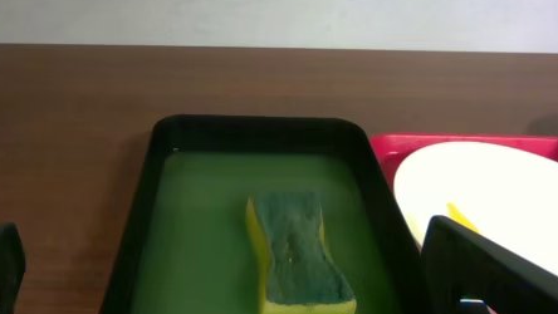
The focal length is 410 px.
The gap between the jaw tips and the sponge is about seventeen centimetres.
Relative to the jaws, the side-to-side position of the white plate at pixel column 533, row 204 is twenty-six centimetres to the right.
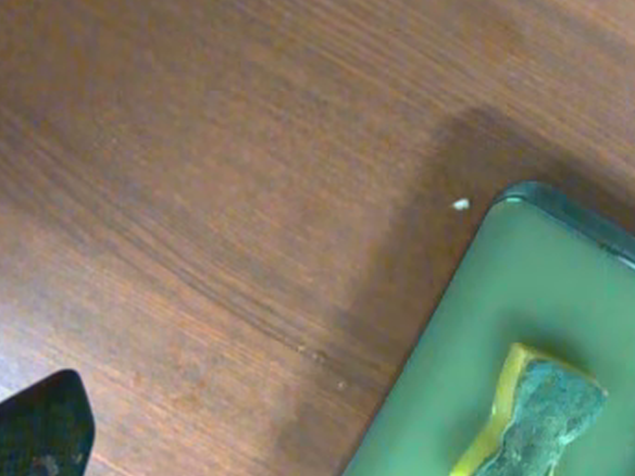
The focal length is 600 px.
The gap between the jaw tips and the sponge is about twenty-seven centimetres.
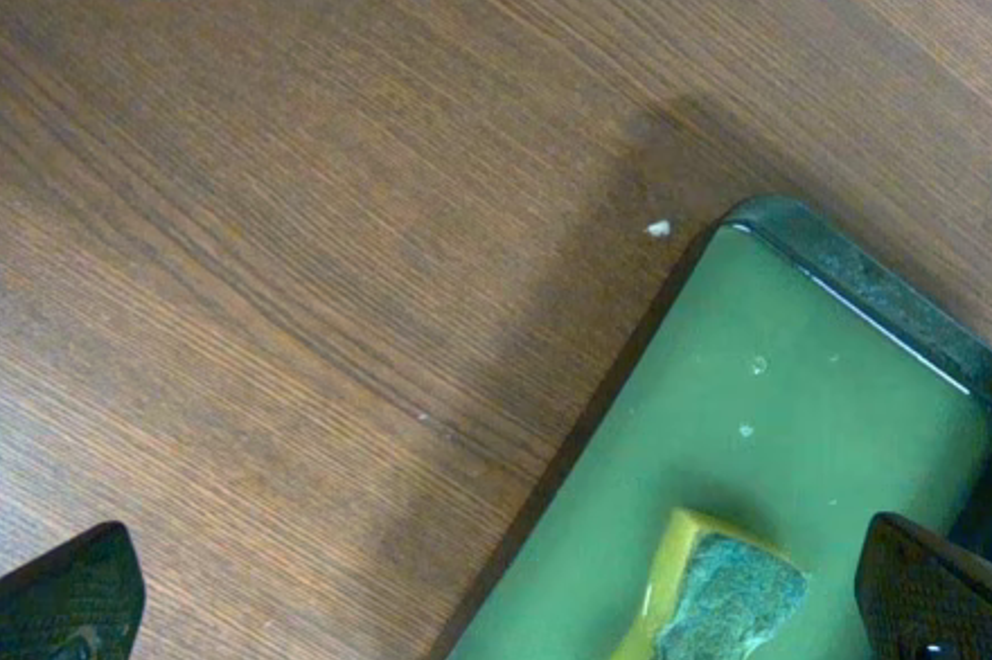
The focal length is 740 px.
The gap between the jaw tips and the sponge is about twenty-three centimetres.
